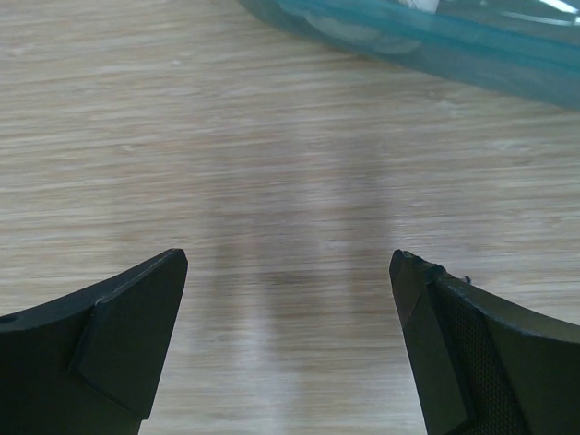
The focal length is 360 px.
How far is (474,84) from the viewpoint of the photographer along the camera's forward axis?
0.19 m

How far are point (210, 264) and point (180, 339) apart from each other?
42 millimetres

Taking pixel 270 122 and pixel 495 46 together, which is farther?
pixel 270 122

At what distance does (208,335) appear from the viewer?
189mm

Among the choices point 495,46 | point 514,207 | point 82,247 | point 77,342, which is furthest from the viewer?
point 82,247

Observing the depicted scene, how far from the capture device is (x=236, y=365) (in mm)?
185

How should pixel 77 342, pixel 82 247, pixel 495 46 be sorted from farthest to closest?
pixel 82 247 > pixel 495 46 > pixel 77 342

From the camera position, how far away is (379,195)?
18.9 cm

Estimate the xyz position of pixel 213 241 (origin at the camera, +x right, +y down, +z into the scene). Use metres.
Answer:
(-0.041, 0.013, 0.195)

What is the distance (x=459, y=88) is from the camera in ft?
0.63

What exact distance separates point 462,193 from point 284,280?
0.337ft

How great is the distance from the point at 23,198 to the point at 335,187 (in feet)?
0.59

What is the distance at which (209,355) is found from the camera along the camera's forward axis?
0.19 m

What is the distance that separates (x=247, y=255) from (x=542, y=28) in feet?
0.65

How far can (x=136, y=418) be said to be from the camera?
0.350 feet

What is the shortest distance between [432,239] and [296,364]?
94 mm

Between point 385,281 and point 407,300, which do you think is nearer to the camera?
point 407,300

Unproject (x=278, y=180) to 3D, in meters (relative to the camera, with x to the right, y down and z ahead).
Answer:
(-0.006, -0.020, 0.195)

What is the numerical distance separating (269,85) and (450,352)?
0.535 feet

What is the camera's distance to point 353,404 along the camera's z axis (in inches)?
6.97

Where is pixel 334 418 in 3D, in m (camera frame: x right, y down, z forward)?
(0.022, 0.100, 0.177)

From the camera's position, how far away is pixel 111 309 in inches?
3.57

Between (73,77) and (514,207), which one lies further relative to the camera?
(73,77)
